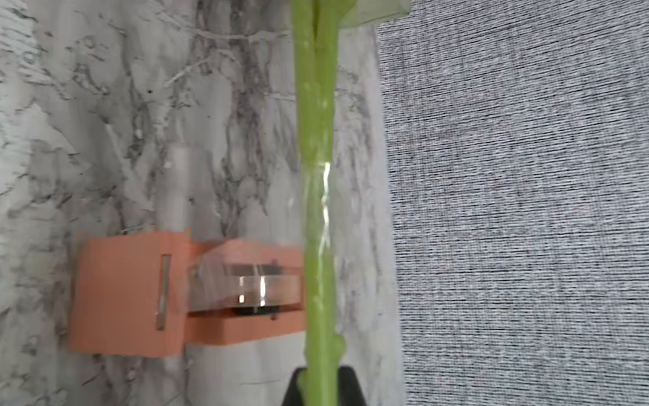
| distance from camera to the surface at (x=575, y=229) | 494 mm. |
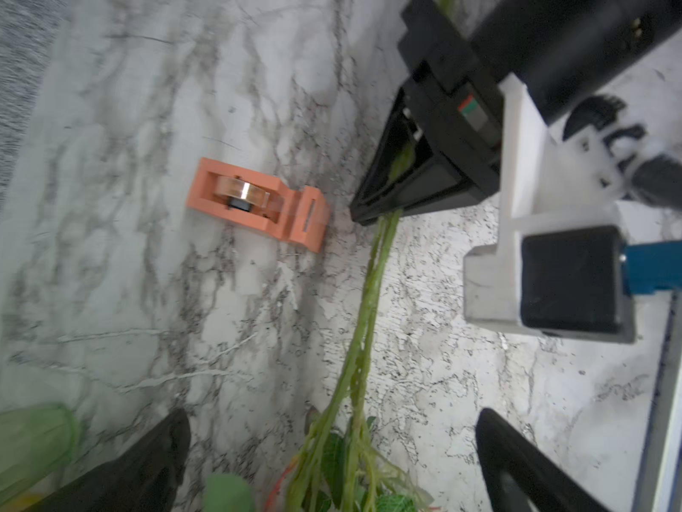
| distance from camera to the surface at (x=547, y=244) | 93 mm. |
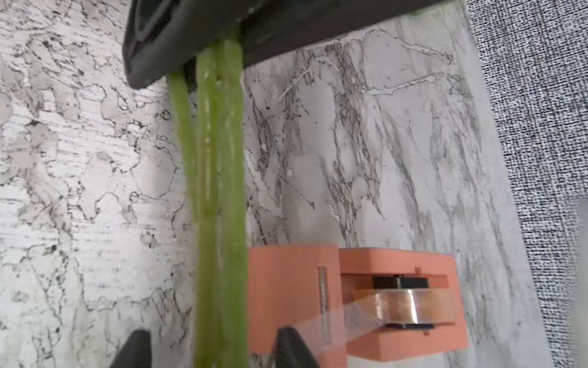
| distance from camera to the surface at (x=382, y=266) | 189 mm. |
